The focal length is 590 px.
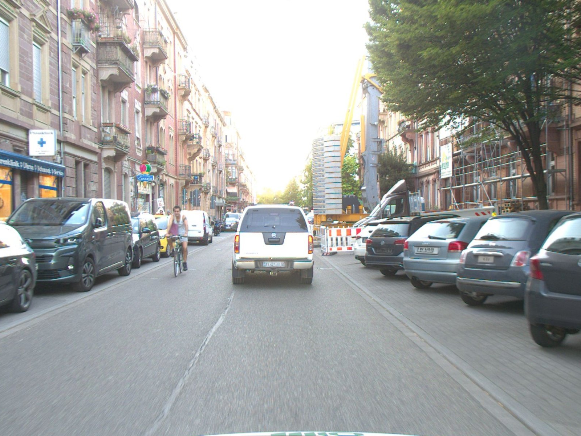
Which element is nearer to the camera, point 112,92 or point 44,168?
point 44,168

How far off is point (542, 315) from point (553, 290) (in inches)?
11.5

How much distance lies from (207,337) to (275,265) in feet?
17.1

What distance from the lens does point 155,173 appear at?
125 feet

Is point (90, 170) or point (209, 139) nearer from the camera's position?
point (90, 170)

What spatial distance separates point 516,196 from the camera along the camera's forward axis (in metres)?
28.7

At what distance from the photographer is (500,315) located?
867 cm

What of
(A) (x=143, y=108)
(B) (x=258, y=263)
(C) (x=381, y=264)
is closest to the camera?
(B) (x=258, y=263)

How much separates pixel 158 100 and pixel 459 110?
928 inches

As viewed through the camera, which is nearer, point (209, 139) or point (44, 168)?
point (44, 168)

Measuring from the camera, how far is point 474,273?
9.41 metres

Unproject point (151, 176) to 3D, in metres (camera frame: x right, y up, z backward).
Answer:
(-7.77, 2.24, -32.74)

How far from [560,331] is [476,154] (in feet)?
93.7

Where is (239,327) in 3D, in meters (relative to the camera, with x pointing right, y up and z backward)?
(-0.69, -1.42, -7.93)

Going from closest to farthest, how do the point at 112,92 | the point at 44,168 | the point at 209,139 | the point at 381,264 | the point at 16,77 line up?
the point at 381,264 → the point at 16,77 → the point at 44,168 → the point at 112,92 → the point at 209,139

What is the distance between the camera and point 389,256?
14.0 m

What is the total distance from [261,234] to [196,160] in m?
47.6

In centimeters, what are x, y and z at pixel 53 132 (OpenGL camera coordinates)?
(-753, 259, -1859)

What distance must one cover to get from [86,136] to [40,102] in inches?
169

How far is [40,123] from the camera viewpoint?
19440 mm

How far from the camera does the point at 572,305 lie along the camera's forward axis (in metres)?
6.00

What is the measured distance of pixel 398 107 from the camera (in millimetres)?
18417

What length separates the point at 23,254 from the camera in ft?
30.2
